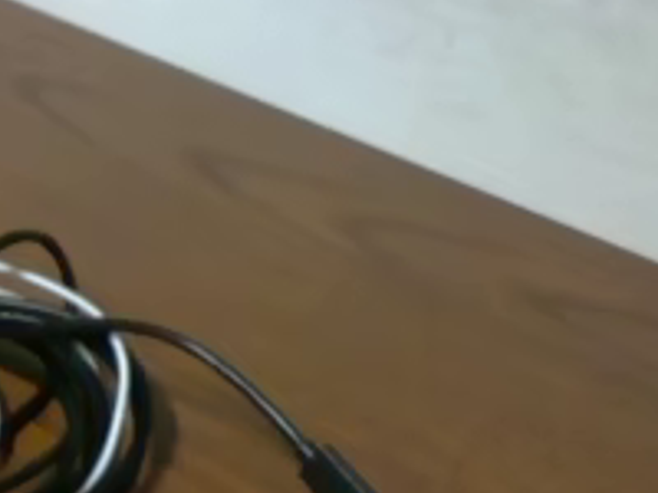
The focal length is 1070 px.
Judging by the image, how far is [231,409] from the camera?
410 millimetres

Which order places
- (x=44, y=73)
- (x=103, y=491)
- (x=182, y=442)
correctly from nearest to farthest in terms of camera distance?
(x=103, y=491) → (x=182, y=442) → (x=44, y=73)

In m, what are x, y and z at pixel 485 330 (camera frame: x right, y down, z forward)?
(0.074, 0.039, 0.498)

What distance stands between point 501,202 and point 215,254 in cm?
19.5

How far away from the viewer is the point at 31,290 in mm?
454

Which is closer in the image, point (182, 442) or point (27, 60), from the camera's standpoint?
point (182, 442)

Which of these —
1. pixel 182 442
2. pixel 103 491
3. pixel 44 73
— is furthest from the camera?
pixel 44 73

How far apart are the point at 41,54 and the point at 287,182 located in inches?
7.34

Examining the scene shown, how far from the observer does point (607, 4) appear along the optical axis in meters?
0.577

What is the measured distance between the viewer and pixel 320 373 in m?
0.441

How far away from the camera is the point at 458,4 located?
0.617 m

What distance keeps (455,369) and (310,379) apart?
65mm

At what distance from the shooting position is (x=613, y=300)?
1.798ft

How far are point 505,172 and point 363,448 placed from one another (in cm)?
27.8

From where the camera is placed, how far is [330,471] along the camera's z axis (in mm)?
363

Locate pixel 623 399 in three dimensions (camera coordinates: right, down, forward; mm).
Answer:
(132, 68, 465)

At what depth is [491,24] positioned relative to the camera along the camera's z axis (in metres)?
0.611

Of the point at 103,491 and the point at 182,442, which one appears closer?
the point at 103,491

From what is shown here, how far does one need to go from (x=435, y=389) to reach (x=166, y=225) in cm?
15.9

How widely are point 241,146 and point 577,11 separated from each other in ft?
0.656

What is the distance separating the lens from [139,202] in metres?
0.543

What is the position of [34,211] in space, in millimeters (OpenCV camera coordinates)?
(-126, -13, 517)
